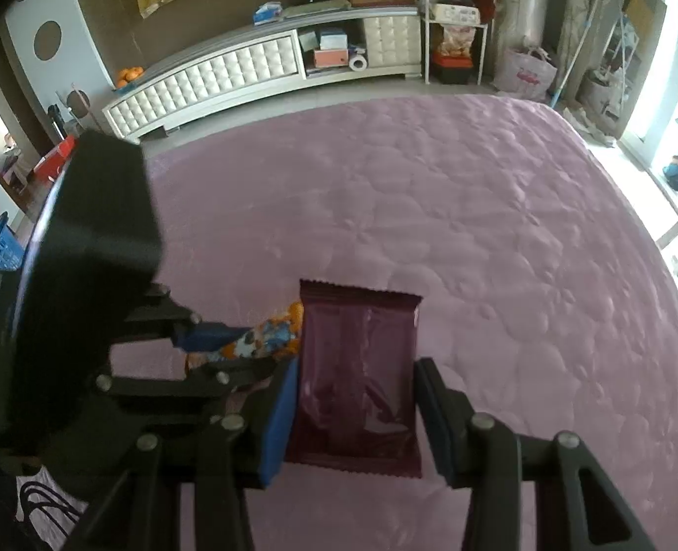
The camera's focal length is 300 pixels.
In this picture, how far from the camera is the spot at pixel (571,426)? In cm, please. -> 13.6 centimeters.
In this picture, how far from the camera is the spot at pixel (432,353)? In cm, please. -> 17.5 centimeters.
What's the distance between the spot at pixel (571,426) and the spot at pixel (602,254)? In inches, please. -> 6.0 inches.
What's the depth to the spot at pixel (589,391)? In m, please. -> 0.142 meters.
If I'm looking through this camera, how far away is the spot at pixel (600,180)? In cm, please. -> 23.1 centimeters.
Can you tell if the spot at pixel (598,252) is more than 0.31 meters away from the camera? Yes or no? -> No.
